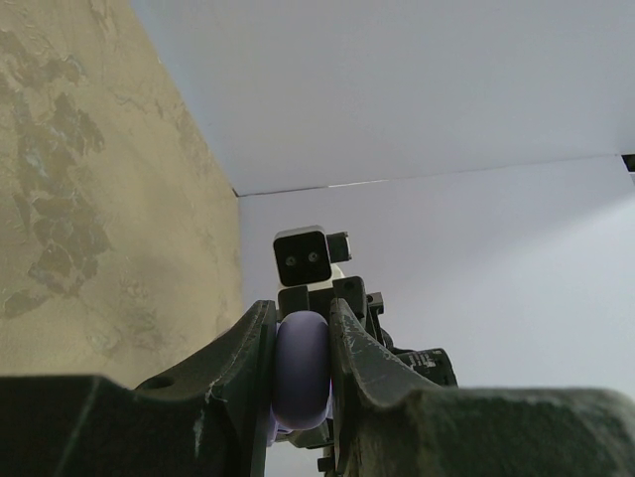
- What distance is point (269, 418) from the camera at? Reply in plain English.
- Point (269, 418) sits about 12.6 centimetres away.
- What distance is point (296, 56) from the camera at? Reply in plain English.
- Point (296, 56) sits about 53.2 centimetres away.
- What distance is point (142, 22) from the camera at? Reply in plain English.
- Point (142, 22) sits about 43.4 centimetres away.
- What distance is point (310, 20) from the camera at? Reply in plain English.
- Point (310, 20) sits about 48.1 centimetres away.
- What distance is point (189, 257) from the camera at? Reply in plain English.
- Point (189, 257) sits about 50.8 centimetres away.
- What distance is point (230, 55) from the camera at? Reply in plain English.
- Point (230, 55) sits about 51.6 centimetres away.
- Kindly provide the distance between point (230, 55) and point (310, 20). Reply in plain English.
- Straight line: 11.7 centimetres.
